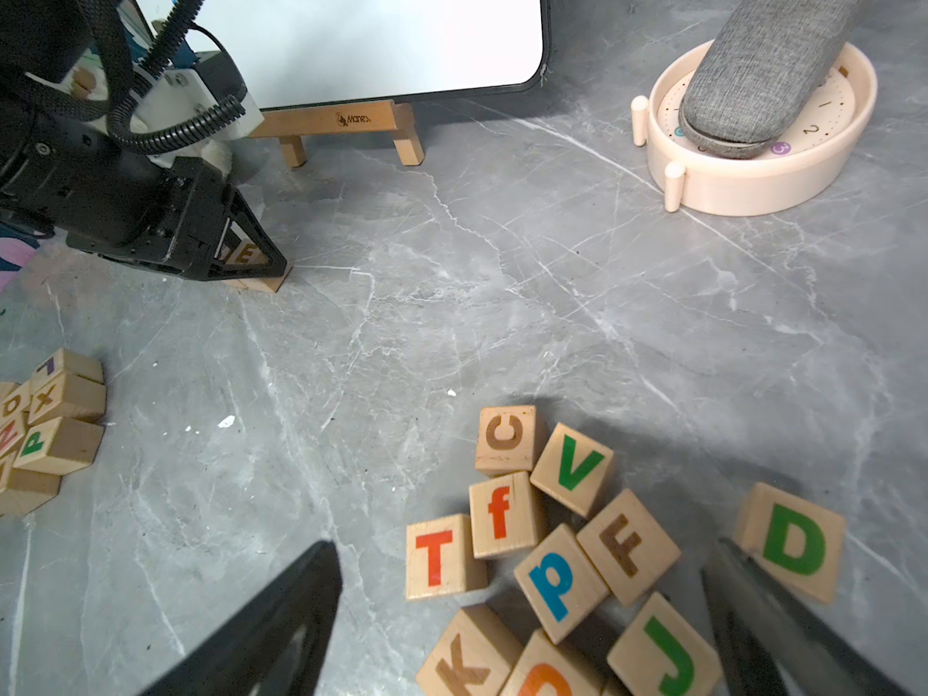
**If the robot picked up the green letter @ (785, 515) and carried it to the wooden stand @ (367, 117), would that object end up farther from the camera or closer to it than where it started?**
Farther.

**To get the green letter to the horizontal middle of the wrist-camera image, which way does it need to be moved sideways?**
Left.

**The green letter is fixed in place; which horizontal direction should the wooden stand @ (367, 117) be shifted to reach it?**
Right.

